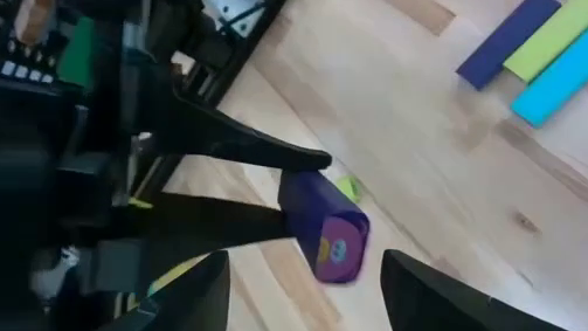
Prompt: Swiping on a touchscreen showing this image from the yellow-green block at (567, 15) straight over to the dark purple block at (325, 220), would the swipe go right or left?
Response: Left.

Prompt: Which side edge of the image does the yellow-green block at (567, 15) fail to be nearer to than the dark purple block at (325, 220), left or right?
Response: Left.

Prompt: Stretching a string straight from the camera to each, which of the yellow-green block at (567, 15) or the dark purple block at (325, 220) needs less string?
Response: The dark purple block.

Prompt: Scanning this photo from top to bottom, which do you reach first, the yellow-green block at (567, 15) or the dark purple block at (325, 220)?
Response: The yellow-green block.

